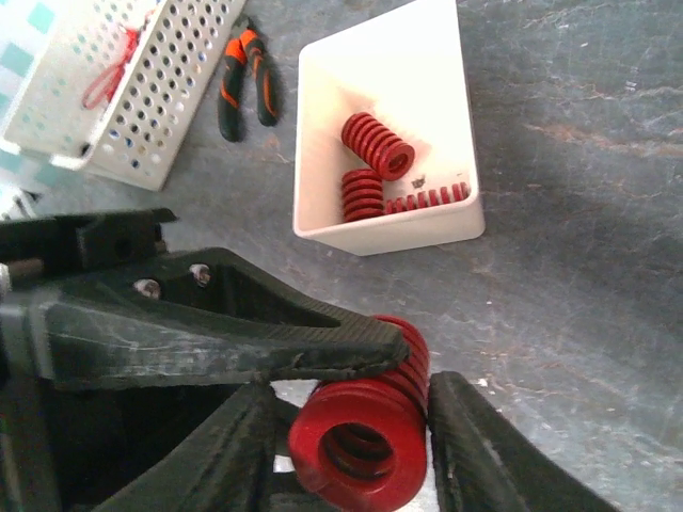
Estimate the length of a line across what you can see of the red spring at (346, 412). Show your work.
Real size ≈ 2.6 cm
Edge pixels: (299, 411), (424, 415)
Size in pixels = √((424 − 299)² + (415 − 411)²) = 125 px
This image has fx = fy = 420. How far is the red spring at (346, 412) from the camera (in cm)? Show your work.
Distance = focal length × real size ÷ size in pixels = 420 × 2.6 ÷ 125 = 8.7 cm
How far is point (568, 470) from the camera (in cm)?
21.4
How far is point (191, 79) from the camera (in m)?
0.429
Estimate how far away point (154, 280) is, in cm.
12.1
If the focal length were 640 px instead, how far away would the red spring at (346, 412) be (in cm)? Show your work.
Distance = focal length × real size ÷ size in pixels = 640 × 2.6 ÷ 125 = 13.3 cm
